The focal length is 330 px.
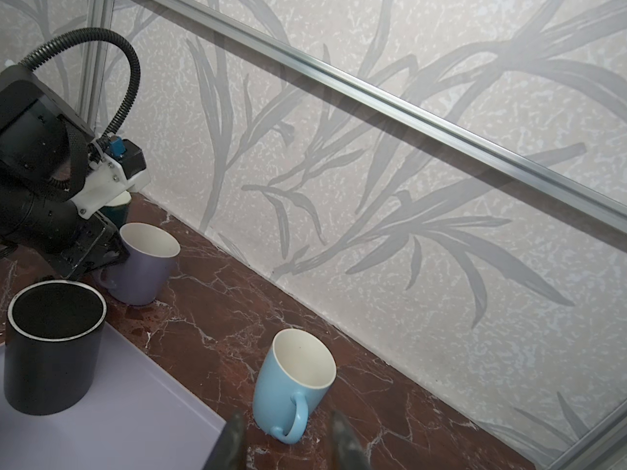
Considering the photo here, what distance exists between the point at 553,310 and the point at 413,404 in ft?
0.895

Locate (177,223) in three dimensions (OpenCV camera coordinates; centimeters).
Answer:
(-30.8, -2.5, 71.2)

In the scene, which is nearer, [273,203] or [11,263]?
[11,263]

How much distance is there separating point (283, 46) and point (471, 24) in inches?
11.71

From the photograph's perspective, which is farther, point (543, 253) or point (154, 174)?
point (154, 174)

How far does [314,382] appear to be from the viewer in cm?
41.6

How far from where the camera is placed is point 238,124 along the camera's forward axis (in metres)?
0.678

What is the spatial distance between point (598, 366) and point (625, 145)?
327 mm

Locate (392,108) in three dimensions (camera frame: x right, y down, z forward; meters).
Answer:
(0.125, -0.191, 0.551)

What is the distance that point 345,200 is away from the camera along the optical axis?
2.125 feet

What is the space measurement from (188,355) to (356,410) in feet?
0.869

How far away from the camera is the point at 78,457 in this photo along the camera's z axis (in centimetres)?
28.9

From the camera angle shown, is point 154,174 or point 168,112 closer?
point 168,112

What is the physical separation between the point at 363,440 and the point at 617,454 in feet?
1.378

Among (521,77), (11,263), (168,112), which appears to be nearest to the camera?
(11,263)

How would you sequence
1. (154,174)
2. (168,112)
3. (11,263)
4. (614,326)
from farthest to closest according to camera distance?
(154,174), (168,112), (614,326), (11,263)

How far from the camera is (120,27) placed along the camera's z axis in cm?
70.5

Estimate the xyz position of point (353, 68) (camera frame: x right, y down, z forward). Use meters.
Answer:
(0.067, -0.272, 0.586)

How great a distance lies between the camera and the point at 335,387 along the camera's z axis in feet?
1.724

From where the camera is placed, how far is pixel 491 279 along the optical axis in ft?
1.973

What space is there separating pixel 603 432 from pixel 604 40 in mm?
557

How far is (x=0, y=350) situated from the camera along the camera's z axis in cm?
32.2

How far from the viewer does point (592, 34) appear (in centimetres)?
48.9
